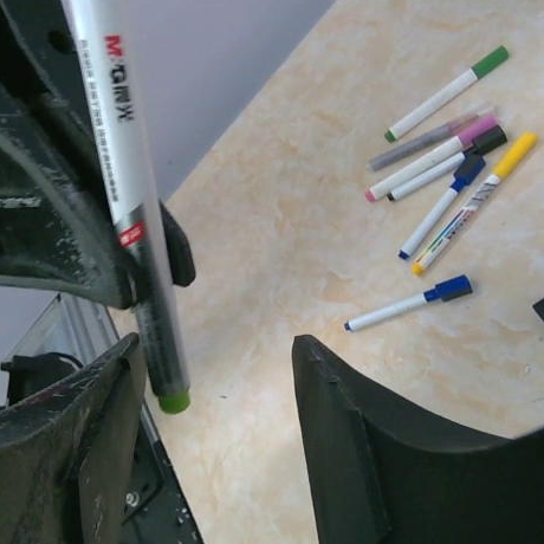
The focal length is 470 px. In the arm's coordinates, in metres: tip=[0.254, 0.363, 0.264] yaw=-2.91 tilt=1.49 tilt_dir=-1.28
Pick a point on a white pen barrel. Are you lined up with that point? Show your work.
White pen barrel: pixel (418, 300)
Going straight down, the gripper lands at: (221, 344)
Offset right in the image ≈ 0.016 m
Offset up in the image ≈ 0.127 m
Image right, in the arm's axes = (cos(yaw), sin(yaw)) = (cos(-2.91), sin(-2.91)) = (-0.973, -0.230)
Image up, in the arm's axes = (-sin(yaw), cos(yaw)) = (0.230, -0.973)
Move = offset right * image right + offset up * image up = 0.016 * (-0.973, -0.230) + 0.127 * (0.230, -0.973) = (0.014, -0.127) m
Goal = tip + move = (0.254, 0.363) + (0.014, -0.127) = (0.268, 0.236) m
Distance to move = sqrt(0.014^2 + (-0.127)^2) = 0.128 m
Lined up (within 0.02 m)? 0.128 >= 0.02, so no
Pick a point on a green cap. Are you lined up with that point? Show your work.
Green cap: pixel (499, 53)
Going straight down, the gripper lands at: (221, 344)
Offset right in the image ≈ 0.142 m
Offset up in the image ≈ 0.332 m
Image right, in the arm's axes = (cos(yaw), sin(yaw)) = (cos(-2.91), sin(-2.91)) = (-0.973, -0.230)
Image up, in the arm's axes = (-sin(yaw), cos(yaw)) = (0.230, -0.973)
Move = offset right * image right + offset up * image up = 0.142 * (-0.973, -0.230) + 0.332 * (0.230, -0.973) = (-0.062, -0.356) m
Goal = tip + move = (0.254, 0.363) + (-0.062, -0.356) = (0.192, 0.007) m
Distance to move = sqrt((-0.062)^2 + (-0.356)^2) = 0.361 m
Lined up (within 0.02 m)? 0.361 >= 0.02, so no
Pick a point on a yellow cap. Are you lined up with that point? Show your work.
Yellow cap: pixel (529, 138)
Going straight down, the gripper lands at: (221, 344)
Offset right in the image ≈ 0.132 m
Offset up in the image ≈ 0.228 m
Image right, in the arm's axes = (cos(yaw), sin(yaw)) = (cos(-2.91), sin(-2.91)) = (-0.973, -0.230)
Image up, in the arm's axes = (-sin(yaw), cos(yaw)) = (0.230, -0.973)
Move = offset right * image right + offset up * image up = 0.132 * (-0.973, -0.230) + 0.228 * (0.230, -0.973) = (-0.076, -0.252) m
Goal = tip + move = (0.254, 0.363) + (-0.076, -0.252) = (0.178, 0.111) m
Distance to move = sqrt((-0.076)^2 + (-0.252)^2) = 0.263 m
Lined up (within 0.02 m)? 0.263 >= 0.02, so no
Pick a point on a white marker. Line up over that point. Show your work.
White marker: pixel (458, 286)
Going straight down, the gripper lands at: (221, 344)
Offset right in the image ≈ 0.048 m
Offset up in the image ≈ 0.124 m
Image right, in the arm's axes = (cos(yaw), sin(yaw)) = (cos(-2.91), sin(-2.91)) = (-0.973, -0.230)
Image up, in the arm's axes = (-sin(yaw), cos(yaw)) = (0.230, -0.973)
Move = offset right * image right + offset up * image up = 0.048 * (-0.973, -0.230) + 0.124 * (0.230, -0.973) = (-0.018, -0.132) m
Goal = tip + move = (0.254, 0.363) + (-0.018, -0.132) = (0.236, 0.231) m
Distance to move = sqrt((-0.018)^2 + (-0.132)^2) = 0.133 m
Lined up already (within 0.02 m)? 0.133 >= 0.02, so no
